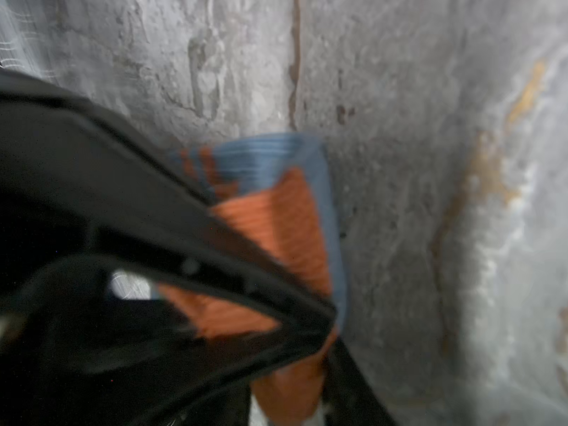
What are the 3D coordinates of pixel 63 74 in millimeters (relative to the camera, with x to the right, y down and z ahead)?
(-174, -102, 187)

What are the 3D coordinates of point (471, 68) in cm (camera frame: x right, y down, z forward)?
(3.3, -2.4, 4.0)

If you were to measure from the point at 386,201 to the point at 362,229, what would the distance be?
1.1cm

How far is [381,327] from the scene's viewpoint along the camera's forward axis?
0.255ft

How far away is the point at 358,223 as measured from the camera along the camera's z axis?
0.068 m

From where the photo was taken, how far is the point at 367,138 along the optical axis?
57 millimetres

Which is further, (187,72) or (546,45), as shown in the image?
(187,72)

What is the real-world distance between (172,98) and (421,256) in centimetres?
11.0

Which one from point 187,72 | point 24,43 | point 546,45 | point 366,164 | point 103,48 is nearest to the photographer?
point 546,45

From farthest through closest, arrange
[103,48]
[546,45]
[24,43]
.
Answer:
1. [24,43]
2. [103,48]
3. [546,45]

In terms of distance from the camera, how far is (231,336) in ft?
0.208

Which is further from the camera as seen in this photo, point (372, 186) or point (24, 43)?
point (24, 43)

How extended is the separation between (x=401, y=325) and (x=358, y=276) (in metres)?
0.018

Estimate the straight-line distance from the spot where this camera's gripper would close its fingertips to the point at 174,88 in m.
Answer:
0.107

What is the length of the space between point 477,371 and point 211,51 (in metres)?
0.117

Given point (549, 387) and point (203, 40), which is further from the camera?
point (203, 40)

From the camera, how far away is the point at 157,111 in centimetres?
11.6

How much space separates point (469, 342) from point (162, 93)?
138 mm

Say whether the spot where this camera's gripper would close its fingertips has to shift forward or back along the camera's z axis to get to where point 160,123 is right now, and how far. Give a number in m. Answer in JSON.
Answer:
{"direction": "forward", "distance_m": 0.022}

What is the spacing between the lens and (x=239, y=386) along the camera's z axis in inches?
2.87

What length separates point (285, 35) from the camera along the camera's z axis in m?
0.060

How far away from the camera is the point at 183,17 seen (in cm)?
8.1

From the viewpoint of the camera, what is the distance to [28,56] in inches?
9.21

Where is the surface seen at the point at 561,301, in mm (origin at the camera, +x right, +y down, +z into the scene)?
(54, 16, 46)

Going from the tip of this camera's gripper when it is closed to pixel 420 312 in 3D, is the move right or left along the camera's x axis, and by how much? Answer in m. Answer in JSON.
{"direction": "right", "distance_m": 0.036}

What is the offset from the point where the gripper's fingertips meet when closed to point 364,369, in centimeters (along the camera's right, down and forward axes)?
(2.9, 0.8, -0.6)
